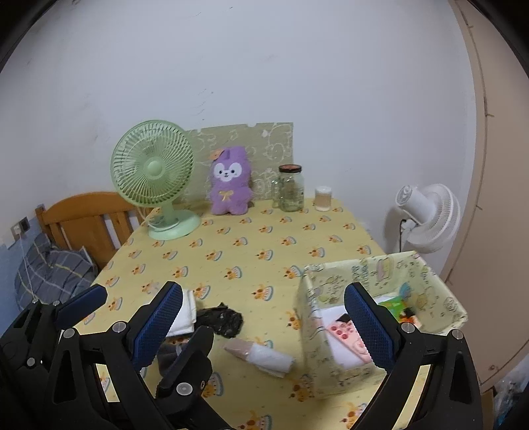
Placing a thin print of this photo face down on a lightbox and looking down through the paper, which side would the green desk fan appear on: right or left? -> right
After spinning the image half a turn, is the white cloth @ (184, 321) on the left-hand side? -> no
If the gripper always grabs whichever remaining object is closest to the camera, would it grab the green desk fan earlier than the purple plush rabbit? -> yes
